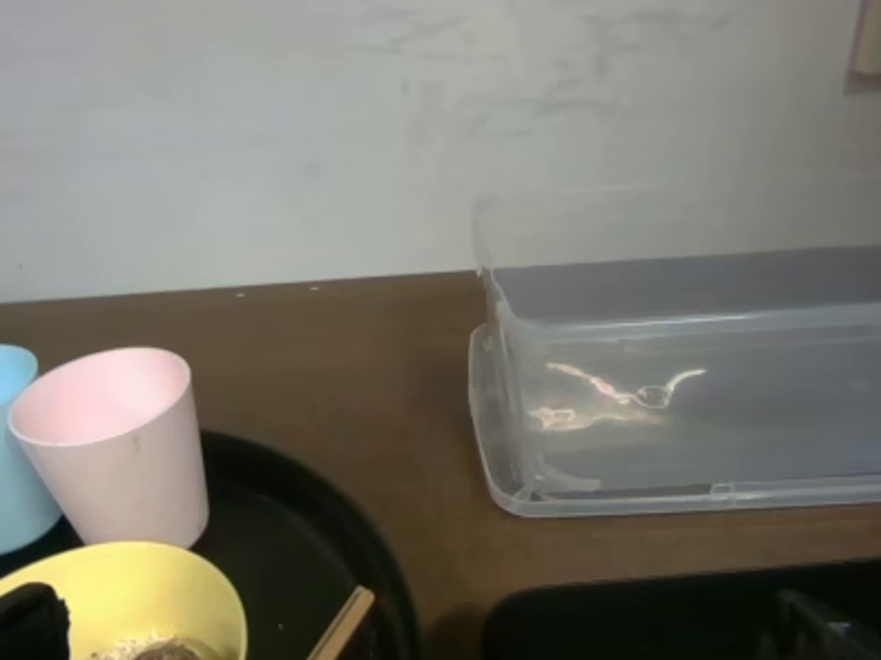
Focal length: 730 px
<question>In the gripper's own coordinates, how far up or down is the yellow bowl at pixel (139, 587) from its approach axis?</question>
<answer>12.9 cm down.</answer>
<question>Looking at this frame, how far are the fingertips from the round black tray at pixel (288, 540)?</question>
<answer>About 25.4 cm.</answer>
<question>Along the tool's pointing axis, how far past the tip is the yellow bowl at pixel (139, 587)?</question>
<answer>About 14.8 cm.</answer>
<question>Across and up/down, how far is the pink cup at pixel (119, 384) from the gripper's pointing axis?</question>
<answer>13.9 cm left, 8.2 cm down.</answer>
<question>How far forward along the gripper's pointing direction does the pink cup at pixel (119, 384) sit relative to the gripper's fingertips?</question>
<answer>About 23.4 cm.</answer>
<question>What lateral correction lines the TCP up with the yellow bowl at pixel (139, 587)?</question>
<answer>10.7 cm left.</answer>
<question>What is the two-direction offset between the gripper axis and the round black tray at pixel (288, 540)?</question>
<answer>5.7 cm left, 14.6 cm down.</answer>
